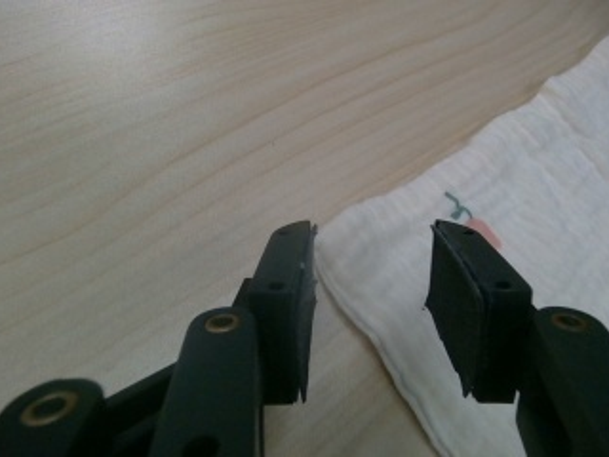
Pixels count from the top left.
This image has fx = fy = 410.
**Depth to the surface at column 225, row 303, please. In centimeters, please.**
Depth: 12.2 cm.

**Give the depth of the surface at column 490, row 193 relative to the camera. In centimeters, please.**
Looks like 15.7 cm.

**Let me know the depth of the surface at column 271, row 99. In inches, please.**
It's roughly 6.4 in from the lens.

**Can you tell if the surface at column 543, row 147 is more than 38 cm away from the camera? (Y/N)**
N

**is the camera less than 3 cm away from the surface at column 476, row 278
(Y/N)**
N

